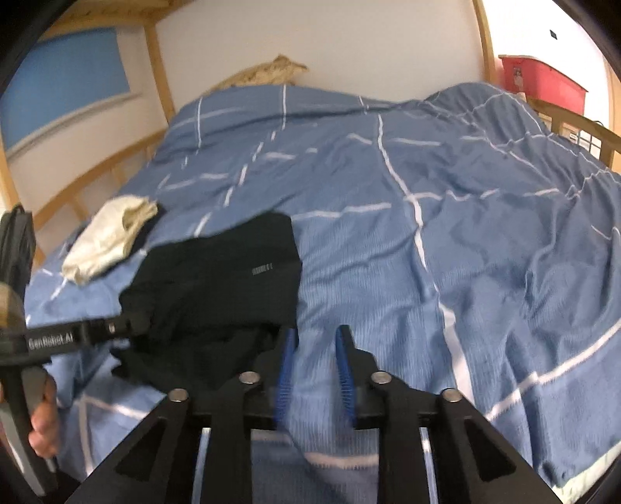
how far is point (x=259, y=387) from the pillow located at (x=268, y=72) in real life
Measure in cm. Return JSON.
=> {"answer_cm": 106.5}
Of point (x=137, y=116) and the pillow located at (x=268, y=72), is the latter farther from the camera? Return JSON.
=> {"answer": false}
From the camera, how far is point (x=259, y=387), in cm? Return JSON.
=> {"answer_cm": 7.2}
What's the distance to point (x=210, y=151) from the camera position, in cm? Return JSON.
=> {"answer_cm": 69.7}
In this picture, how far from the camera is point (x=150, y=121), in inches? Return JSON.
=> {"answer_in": 39.9}
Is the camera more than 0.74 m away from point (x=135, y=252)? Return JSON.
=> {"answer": false}
